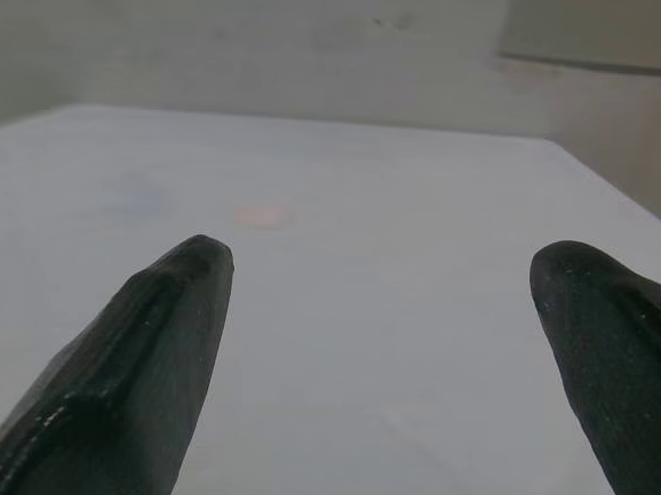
The scene depth at the spot at [148, 77] is 85.3 centimetres.
Of the spot at [112, 216] and the spot at [444, 476], the camera is closer to the spot at [444, 476].
From the viewpoint of this photo, the spot at [416, 432] is 19.9 centimetres away.
In this image, the depth of the spot at [100, 343] is roughly 6.3 centimetres.
The distance of the spot at [416, 432] from the spot at [100, 343] is about 16.5 centimetres.
Between the spot at [390, 422] and the spot at [655, 160], the one closer to the camera is the spot at [390, 422].
The segment joining the spot at [148, 77] and the spot at [655, 160] has a length of 94.8 centimetres.
